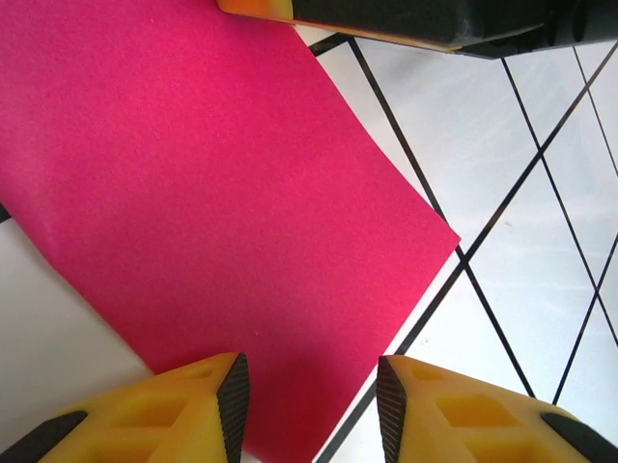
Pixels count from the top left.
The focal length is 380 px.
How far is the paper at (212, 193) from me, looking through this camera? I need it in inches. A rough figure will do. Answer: 4 inches.
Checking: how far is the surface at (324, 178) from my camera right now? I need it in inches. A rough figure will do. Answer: 5 inches.
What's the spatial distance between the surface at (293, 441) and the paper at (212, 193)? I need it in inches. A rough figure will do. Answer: 3 inches.
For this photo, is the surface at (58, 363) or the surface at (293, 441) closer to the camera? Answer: The surface at (58, 363).
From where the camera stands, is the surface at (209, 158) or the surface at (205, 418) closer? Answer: The surface at (205, 418).
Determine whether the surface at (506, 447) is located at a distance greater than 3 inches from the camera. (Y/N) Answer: N.
